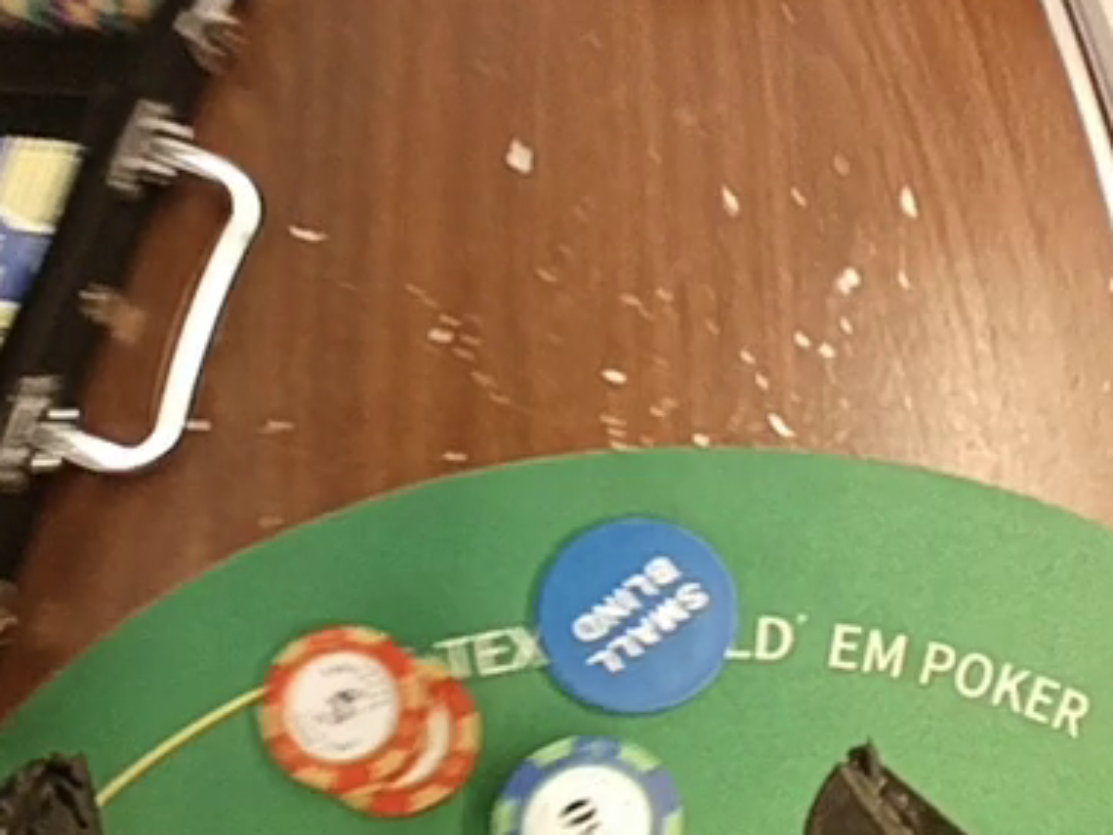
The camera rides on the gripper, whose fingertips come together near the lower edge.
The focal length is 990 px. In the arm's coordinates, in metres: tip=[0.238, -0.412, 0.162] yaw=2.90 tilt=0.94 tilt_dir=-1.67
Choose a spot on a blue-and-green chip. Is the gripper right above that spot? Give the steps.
Blue-and-green chip: at (584, 818)
Where the gripper would land: (562, 810)
Offset right in the image ≈ 0.005 m
Offset up in the image ≈ -0.002 m
Image right, in the arm's axes = (cos(yaw), sin(yaw)) = (cos(2.90), sin(2.90)) = (-0.971, 0.239)
Image up, in the arm's axes = (-sin(yaw), cos(yaw)) = (-0.239, -0.971)
Move = offset right × image right + offset up × image up = 0.005 × (-0.971, 0.239) + (-0.002) × (-0.239, -0.971) = (-0.004, 0.003) m
Target = tip + move = (0.238, -0.412) + (-0.004, 0.003) = (0.234, -0.409) m
Distance to move = √((-0.004)² + 0.003²) = 0.005 m
Lined up (within 0.02 m)? 0.005 < 0.02, so yes
